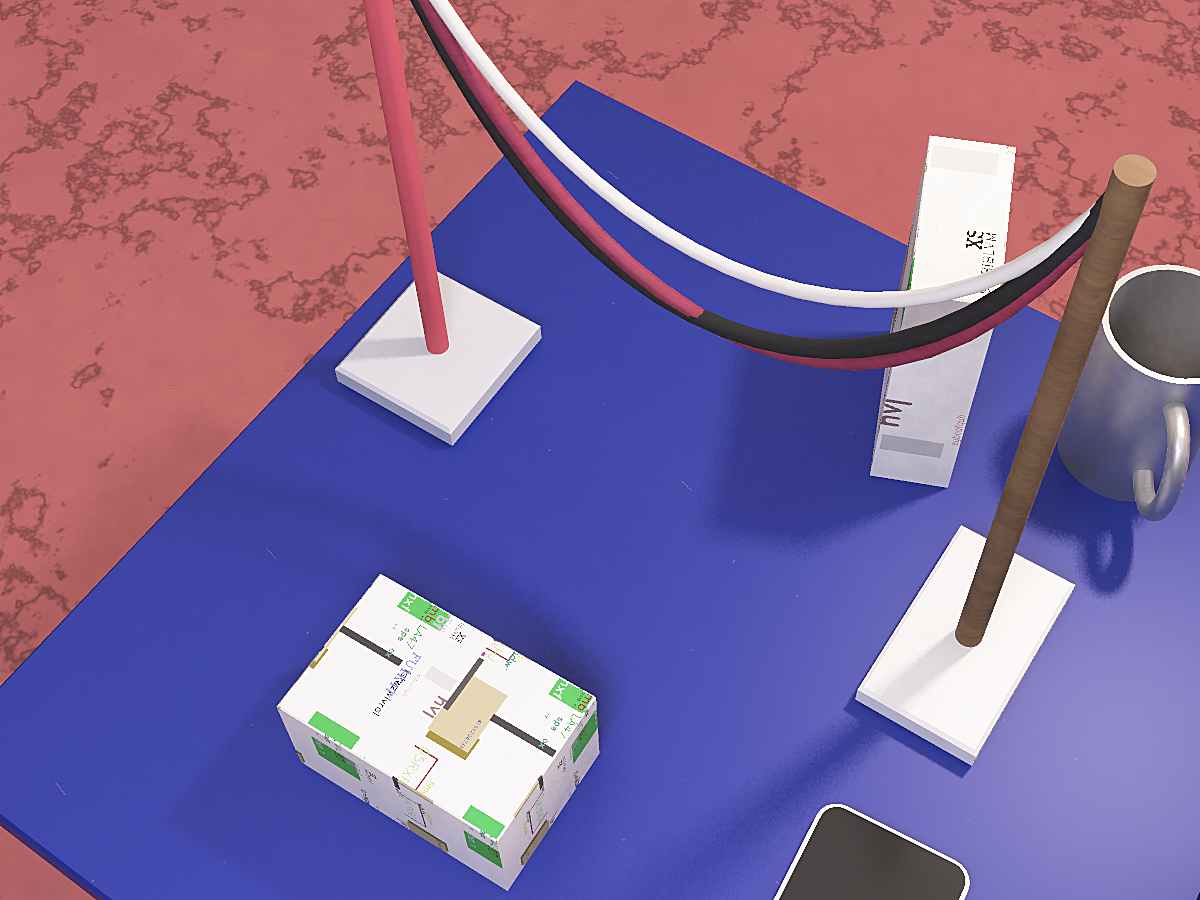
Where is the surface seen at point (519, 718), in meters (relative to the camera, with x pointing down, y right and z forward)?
(0.117, -0.035, 0.751)

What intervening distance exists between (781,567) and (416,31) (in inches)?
47.46

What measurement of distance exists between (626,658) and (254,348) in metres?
0.938

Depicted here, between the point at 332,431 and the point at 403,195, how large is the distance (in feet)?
0.515

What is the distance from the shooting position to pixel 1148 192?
54.5 centimetres

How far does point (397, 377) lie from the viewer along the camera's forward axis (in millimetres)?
910

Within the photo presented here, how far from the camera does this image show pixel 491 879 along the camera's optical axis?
77.8 centimetres

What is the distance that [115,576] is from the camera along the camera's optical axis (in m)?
0.868

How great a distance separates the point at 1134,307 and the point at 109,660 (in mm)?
530

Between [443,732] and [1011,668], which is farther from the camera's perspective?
[1011,668]

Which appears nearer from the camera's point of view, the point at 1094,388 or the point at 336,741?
the point at 336,741

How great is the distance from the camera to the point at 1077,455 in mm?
873

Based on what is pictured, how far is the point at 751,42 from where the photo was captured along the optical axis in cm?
188.8

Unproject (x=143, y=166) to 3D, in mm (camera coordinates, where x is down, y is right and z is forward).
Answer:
(-297, -479, 1813)

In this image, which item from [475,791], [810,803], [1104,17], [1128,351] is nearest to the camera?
[475,791]

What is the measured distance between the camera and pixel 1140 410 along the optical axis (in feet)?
2.667

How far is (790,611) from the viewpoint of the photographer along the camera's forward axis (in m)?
0.849
